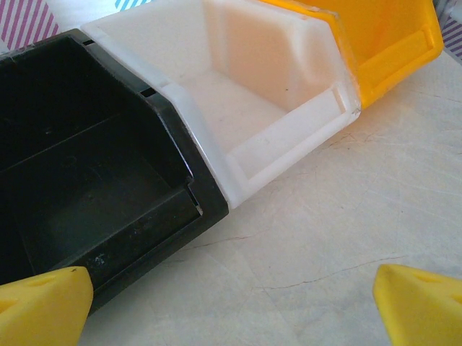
Would the right arm have the shorter reach to the black plastic bin at (x=86, y=180), if arms stood at the photo's left and right edges?
Answer:
no
Which half of the photo would you search to find the part of the orange-yellow bin at (x=382, y=36), right or left?
Answer:
right
